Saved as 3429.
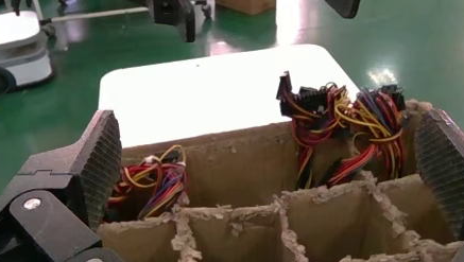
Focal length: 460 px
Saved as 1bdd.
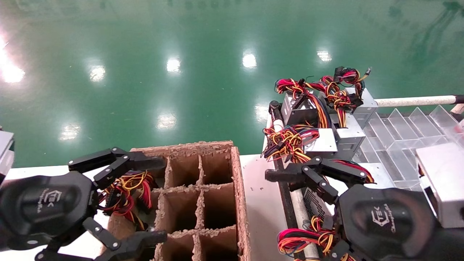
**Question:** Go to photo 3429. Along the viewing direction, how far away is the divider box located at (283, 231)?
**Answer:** around 41 centimeters

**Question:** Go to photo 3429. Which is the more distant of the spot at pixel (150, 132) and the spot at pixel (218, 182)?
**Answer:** the spot at pixel (150, 132)

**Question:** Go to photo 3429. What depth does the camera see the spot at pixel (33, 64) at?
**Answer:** around 250 centimeters

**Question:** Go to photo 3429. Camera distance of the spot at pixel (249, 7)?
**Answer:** around 313 centimeters

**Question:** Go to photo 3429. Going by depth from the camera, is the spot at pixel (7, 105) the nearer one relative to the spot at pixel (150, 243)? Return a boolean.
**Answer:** false

